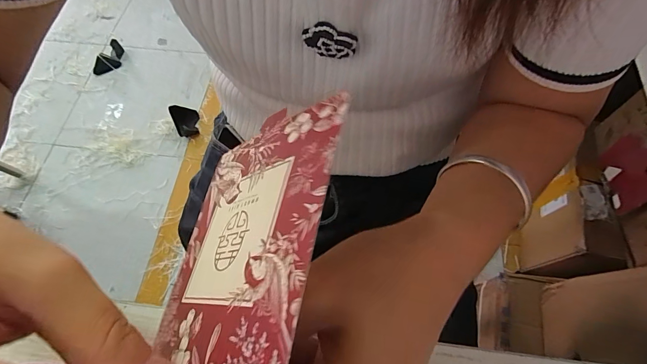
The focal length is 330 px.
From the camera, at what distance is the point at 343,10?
7.30 inches

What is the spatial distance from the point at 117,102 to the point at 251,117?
107.8 cm

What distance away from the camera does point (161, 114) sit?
1119mm

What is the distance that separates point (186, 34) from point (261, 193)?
144.1 centimetres

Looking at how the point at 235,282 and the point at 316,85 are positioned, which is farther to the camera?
the point at 316,85

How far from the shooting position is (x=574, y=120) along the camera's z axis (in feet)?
0.761

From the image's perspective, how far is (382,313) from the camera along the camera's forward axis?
0.109 metres

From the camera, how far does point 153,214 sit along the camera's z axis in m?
0.989

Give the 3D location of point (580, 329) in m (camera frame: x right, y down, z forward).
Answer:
(0.374, 0.214, 0.481)

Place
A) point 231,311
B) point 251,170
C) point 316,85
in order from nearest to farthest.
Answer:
point 231,311 < point 251,170 < point 316,85

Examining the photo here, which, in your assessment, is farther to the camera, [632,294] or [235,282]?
[632,294]

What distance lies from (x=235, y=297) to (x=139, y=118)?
1.194 meters

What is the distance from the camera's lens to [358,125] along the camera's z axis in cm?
28.7

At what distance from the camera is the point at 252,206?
0.435 ft

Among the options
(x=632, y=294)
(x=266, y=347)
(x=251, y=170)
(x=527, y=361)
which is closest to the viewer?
(x=266, y=347)

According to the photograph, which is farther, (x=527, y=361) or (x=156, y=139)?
(x=156, y=139)

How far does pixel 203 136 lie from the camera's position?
1.084 m

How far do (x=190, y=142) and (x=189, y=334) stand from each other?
104.3 cm

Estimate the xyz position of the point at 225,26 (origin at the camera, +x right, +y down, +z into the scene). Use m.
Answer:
(-0.062, -0.100, 0.212)

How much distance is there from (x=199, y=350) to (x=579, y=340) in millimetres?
575

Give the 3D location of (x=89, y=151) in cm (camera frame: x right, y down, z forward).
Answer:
(-76.5, -9.9, 108.4)

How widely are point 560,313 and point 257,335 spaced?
0.605m

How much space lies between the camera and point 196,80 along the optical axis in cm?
120.5
